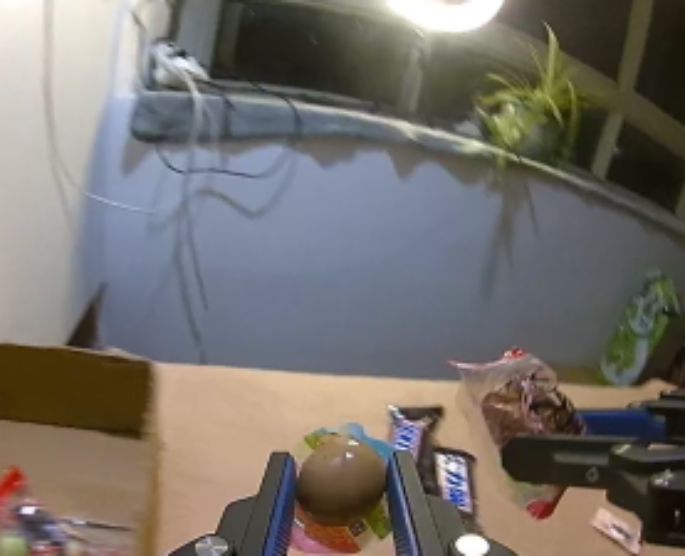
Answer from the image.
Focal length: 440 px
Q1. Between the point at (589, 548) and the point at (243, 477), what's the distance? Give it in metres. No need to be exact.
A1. I get 0.25 m.

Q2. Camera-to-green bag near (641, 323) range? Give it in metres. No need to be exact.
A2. Roughly 0.84 m from the viewpoint.

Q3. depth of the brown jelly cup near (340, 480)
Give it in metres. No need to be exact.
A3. Roughly 0.11 m from the viewpoint.

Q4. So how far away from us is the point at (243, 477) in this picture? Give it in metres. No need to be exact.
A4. It's roughly 0.25 m from the lens.

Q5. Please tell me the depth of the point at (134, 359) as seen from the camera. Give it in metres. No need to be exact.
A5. About 0.23 m.

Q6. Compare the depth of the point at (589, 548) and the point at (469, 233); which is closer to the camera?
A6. The point at (589, 548) is closest.

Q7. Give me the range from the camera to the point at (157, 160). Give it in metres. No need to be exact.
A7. The depth is 0.62 m.

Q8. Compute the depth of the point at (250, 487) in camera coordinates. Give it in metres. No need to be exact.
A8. It's roughly 0.24 m from the lens.

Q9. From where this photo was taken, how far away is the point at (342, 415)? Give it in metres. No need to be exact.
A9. 0.32 m or so.

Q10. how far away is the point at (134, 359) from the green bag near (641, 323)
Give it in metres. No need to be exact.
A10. 1.02 m or so.

